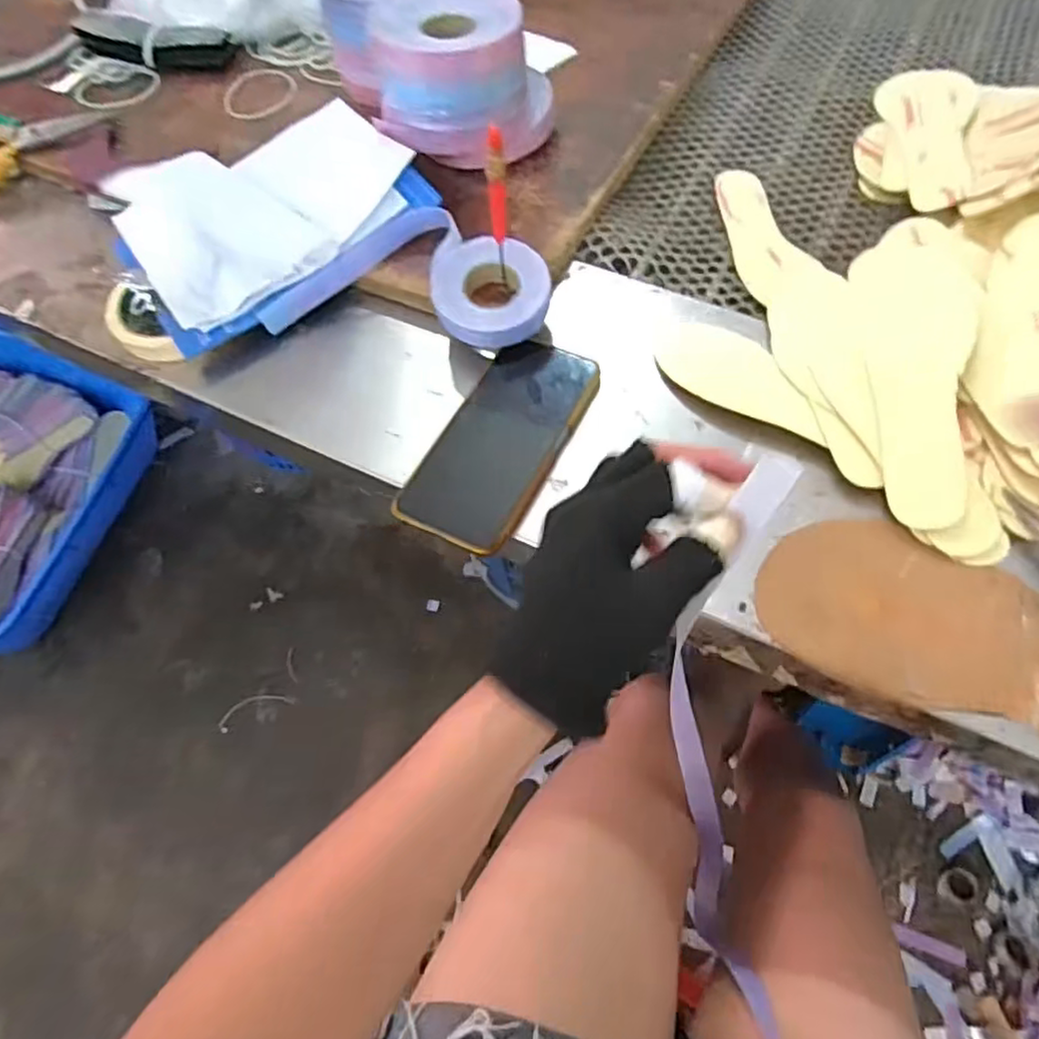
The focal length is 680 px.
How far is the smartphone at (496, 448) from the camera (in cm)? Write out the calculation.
Edges: (563, 350), (438, 537)
Actual size across the line of sight ≈ 14.8 cm
Apparent size = √((563 − 438)² + (537 − 350)²) = 225 px
Distance = focal length × actual size ÷ apparent size = 680 × 14.8 ÷ 225 = 44.7 cm
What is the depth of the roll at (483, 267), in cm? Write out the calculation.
Edges: (429, 291), (552, 291)
Actual size across the line of sight ≈ 8.6 cm
Apparent size = 552 − 429 = 123 px
Distance = focal length × actual size ÷ apparent size = 680 × 8.6 ÷ 123 = 47.5 cm
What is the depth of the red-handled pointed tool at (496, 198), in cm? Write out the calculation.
Edges: (497, 127), (502, 285)
Actual size across the line of sight ≈ 10.4 cm
Apparent size = √((502 − 497)² + (285 − 127)²) = 158 px
Distance = focal length × actual size ÷ apparent size = 680 × 10.4 ÷ 158 = 44.8 cm
